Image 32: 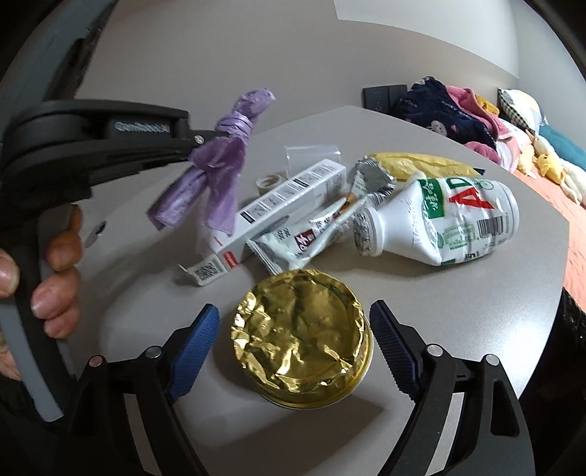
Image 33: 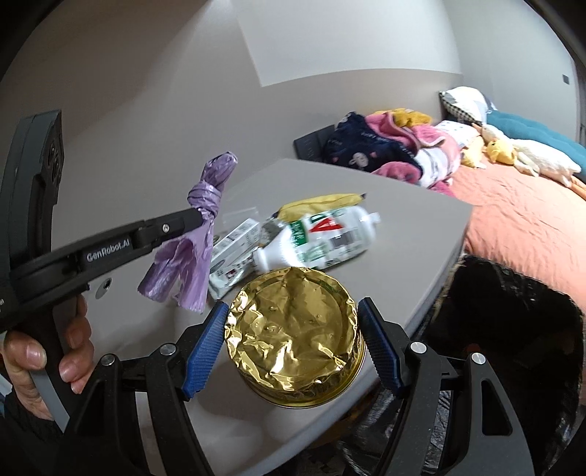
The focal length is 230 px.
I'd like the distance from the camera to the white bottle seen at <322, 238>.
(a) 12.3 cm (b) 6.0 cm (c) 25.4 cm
c
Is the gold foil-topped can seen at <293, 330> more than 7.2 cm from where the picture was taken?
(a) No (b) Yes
b
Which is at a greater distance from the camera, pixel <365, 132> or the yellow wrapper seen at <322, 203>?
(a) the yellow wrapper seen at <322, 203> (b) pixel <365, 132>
b
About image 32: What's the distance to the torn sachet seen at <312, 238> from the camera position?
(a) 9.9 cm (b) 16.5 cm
b
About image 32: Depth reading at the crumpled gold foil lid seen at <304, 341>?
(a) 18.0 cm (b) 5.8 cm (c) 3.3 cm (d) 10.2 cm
d
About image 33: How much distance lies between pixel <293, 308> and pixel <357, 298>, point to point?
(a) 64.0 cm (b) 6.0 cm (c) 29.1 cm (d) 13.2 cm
d
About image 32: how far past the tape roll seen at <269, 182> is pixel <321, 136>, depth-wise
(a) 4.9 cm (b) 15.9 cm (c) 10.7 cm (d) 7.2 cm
c
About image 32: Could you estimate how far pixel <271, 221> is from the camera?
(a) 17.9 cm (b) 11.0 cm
a
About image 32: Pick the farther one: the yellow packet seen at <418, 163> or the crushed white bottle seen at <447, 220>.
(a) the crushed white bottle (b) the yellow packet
b
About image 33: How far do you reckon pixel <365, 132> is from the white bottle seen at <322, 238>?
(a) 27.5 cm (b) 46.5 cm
b
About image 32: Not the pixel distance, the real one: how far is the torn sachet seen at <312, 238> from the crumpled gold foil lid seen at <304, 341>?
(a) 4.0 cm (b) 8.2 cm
b
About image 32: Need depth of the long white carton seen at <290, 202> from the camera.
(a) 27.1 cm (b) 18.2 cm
b
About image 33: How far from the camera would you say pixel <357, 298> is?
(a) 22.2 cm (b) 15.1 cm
a
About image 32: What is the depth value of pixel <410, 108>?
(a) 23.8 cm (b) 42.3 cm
b
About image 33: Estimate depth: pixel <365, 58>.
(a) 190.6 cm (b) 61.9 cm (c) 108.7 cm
b
